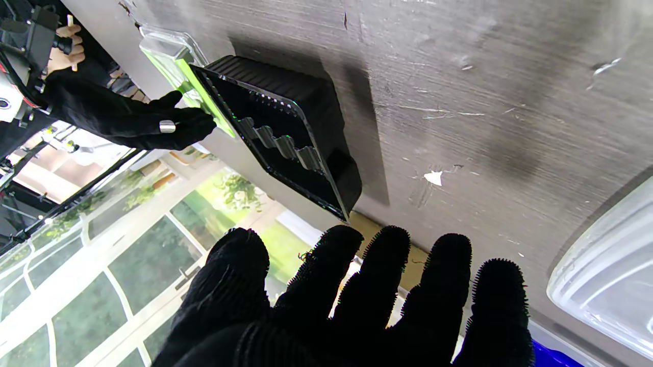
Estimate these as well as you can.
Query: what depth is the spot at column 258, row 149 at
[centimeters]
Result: About 30.9 cm.
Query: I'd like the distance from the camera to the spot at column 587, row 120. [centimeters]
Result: About 10.1 cm.
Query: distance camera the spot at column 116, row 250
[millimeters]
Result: About 763 mm.
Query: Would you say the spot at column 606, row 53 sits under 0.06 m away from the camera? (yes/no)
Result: No.
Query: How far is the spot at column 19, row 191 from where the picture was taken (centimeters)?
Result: About 294.4 cm.
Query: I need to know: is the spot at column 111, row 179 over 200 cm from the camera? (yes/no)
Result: No.
